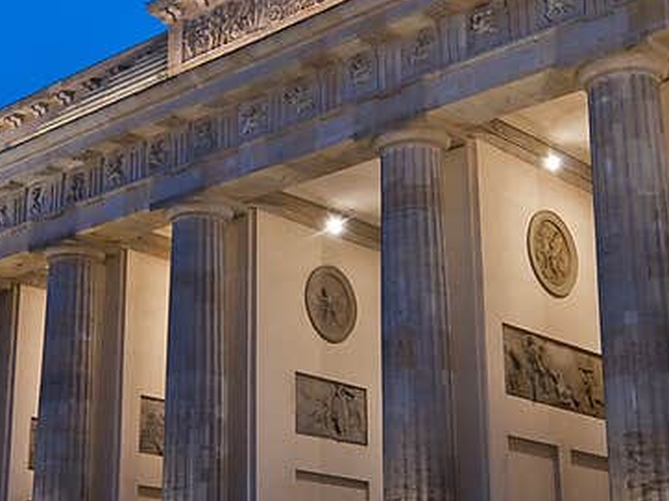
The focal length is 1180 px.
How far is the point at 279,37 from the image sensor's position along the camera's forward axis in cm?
2600

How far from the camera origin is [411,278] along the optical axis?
76.0 ft

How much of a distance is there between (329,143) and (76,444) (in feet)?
33.3

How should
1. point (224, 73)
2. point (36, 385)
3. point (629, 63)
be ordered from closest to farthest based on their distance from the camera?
1. point (629, 63)
2. point (224, 73)
3. point (36, 385)

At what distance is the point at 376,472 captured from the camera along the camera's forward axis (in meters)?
29.8

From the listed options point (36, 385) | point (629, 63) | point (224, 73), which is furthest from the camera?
point (36, 385)

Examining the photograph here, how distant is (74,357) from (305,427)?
6280 millimetres

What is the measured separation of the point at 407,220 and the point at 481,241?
1.83 metres

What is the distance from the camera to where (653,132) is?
21.2m

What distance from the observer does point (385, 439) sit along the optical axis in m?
22.5

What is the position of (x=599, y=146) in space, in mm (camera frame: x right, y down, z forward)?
(4624, -1792, 21424)

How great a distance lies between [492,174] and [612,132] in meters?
4.63

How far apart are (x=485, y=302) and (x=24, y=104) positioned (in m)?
16.4

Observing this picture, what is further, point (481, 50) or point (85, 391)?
point (85, 391)

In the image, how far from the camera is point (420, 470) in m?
21.9

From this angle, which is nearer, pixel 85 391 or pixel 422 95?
pixel 422 95

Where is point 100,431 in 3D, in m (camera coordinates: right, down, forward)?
(-6.00, 4.65, 29.85)

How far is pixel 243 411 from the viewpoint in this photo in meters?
27.0

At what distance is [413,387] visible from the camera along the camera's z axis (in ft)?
73.9

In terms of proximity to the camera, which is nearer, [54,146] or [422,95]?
[422,95]

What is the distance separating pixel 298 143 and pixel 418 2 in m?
4.06

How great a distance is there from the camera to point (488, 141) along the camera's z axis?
84.0 feet

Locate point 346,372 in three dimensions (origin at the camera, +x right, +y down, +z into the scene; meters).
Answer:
(0.29, 3.11, 30.13)
